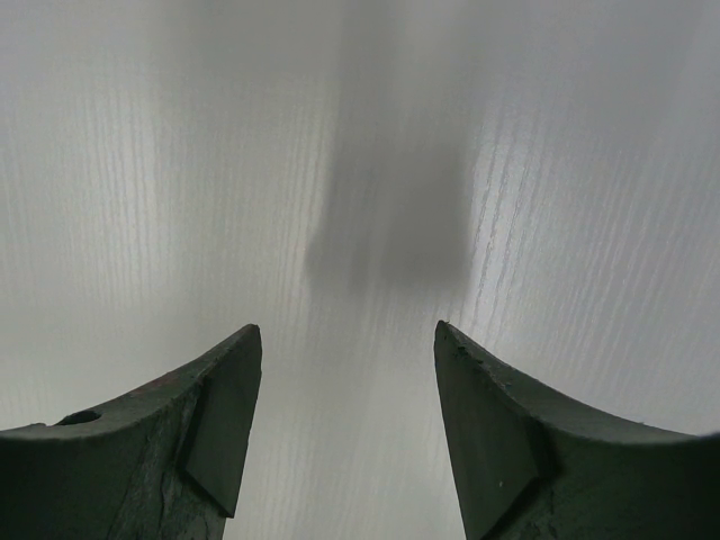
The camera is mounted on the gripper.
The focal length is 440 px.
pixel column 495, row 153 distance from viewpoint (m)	0.161
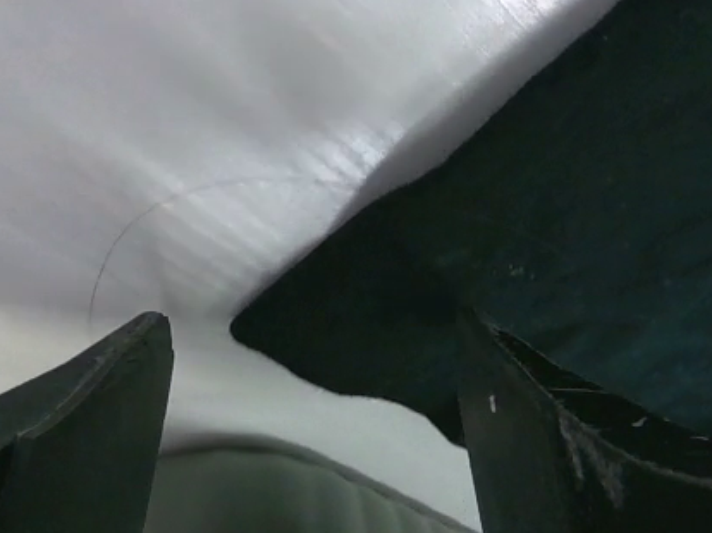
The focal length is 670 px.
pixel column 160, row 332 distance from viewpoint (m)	0.137
